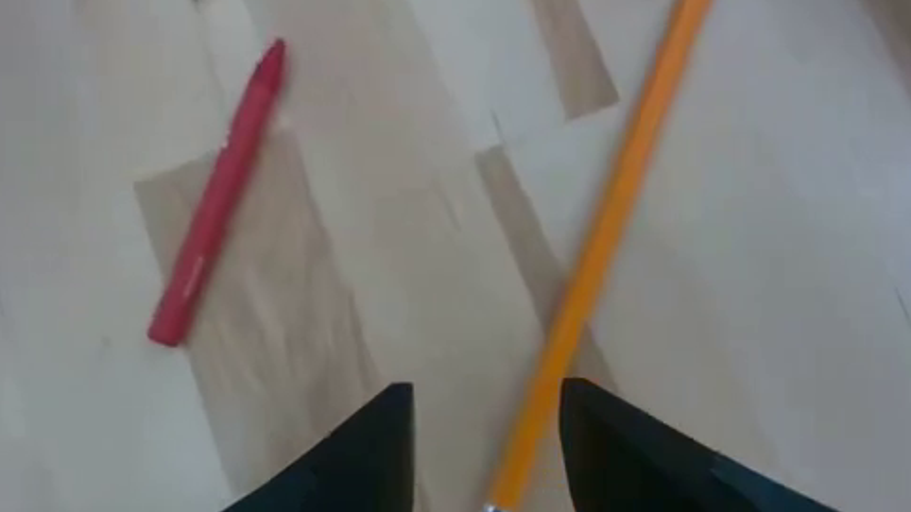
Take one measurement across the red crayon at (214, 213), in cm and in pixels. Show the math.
True size ≈ 8.5 cm
Edge pixels: (162, 345), (282, 41)
Size in pixels = √((282 - 162)² + (345 - 41)²) = 327 px
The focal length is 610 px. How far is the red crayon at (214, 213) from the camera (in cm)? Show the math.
Depth = focal length · true size / size in pixels = 610 · 8.5 / 327 = 15.9 cm
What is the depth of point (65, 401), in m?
0.16
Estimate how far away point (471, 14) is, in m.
0.17
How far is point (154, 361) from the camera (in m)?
0.16
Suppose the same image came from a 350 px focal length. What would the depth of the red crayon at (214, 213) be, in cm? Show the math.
Depth = focal length · true size / size in pixels = 350 · 8.5 / 327 = 9.1 cm
